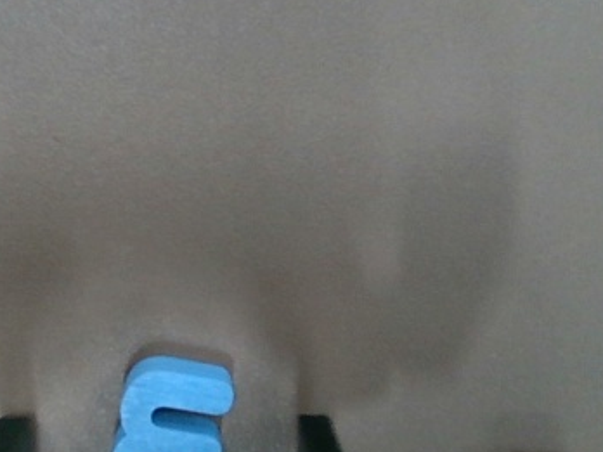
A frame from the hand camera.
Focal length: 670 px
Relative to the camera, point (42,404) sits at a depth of 0.149m.
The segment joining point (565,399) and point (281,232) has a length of 0.079m.
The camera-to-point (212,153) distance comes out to 0.142m.
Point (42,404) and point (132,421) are 0.023m apart.
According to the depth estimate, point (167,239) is 0.144m from the camera.
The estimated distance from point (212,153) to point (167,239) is 0.021m.
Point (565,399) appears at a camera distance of 0.168m.
